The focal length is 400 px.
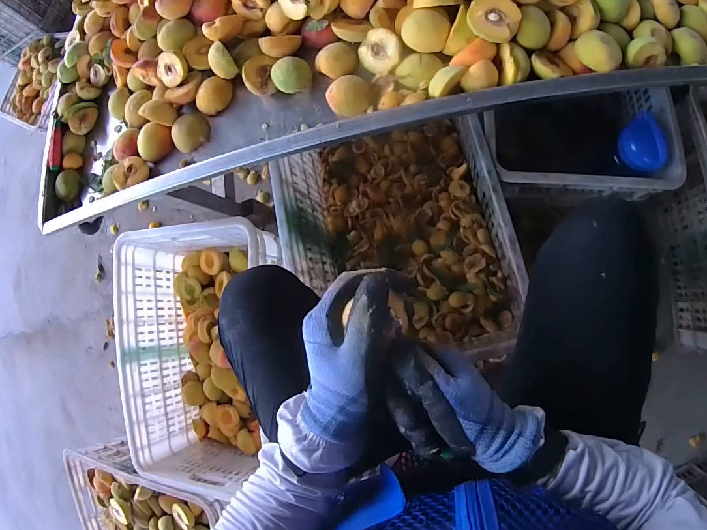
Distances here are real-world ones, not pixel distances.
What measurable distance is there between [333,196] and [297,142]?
40.9 cm

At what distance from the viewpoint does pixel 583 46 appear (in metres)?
0.371

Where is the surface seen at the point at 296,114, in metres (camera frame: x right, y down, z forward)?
(-0.080, -0.204, 0.520)

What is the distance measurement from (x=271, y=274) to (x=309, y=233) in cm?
25.9

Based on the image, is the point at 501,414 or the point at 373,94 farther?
the point at 373,94

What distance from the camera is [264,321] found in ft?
1.501

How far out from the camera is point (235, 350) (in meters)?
0.456

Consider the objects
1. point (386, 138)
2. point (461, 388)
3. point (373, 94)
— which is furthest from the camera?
point (386, 138)

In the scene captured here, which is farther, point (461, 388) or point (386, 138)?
point (386, 138)

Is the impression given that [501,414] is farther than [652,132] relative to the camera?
No

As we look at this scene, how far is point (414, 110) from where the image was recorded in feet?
1.393

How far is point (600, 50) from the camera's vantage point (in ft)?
1.176

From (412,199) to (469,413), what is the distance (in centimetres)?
58.8

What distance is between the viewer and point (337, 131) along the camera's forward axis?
17.61 inches

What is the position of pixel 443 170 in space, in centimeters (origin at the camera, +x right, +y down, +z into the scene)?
(18.8, -19.9, 81.4)

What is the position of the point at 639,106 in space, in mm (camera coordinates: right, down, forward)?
(577, -315, 611)

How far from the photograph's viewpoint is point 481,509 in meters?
0.228

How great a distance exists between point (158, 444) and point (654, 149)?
116.4cm

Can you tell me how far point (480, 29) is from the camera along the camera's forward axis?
381 millimetres

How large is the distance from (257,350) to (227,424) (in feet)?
1.819

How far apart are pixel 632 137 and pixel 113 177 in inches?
33.54

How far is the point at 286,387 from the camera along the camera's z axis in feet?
1.459

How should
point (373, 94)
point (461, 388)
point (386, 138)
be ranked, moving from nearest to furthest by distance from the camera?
1. point (461, 388)
2. point (373, 94)
3. point (386, 138)
